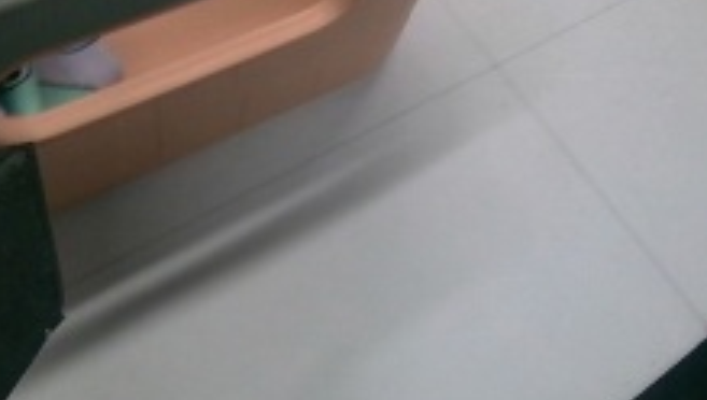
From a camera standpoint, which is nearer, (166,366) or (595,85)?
(166,366)

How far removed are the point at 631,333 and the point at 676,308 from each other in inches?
0.74

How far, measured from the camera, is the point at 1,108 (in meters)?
0.16

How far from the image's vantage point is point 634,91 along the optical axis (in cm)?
24.2

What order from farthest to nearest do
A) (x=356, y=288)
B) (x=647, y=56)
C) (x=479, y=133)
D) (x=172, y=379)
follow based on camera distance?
(x=647, y=56), (x=479, y=133), (x=356, y=288), (x=172, y=379)

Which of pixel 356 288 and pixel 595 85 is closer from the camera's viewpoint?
pixel 356 288

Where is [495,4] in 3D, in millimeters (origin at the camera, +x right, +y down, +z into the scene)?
(49, -68, 247)

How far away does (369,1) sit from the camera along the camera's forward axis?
0.18 m

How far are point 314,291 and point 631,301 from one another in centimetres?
9.5

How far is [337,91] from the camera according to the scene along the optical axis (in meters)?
0.22

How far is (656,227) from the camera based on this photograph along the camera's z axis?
22.0 cm

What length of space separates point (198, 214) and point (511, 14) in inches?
5.16

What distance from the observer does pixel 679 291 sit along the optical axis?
212mm

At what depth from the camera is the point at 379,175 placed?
0.21 m

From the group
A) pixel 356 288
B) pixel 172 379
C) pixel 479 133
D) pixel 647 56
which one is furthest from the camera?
pixel 647 56

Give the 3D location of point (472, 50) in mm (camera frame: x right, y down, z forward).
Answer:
(40, -50, 236)

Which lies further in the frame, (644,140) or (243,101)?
(644,140)

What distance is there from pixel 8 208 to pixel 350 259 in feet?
0.41

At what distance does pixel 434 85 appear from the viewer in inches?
8.91

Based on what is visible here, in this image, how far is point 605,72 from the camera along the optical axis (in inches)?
9.58

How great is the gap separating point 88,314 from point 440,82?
0.13m

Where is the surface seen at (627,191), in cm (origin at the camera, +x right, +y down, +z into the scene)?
(8.8, -0.2, 22.4)

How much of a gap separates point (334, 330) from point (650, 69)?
15.1cm
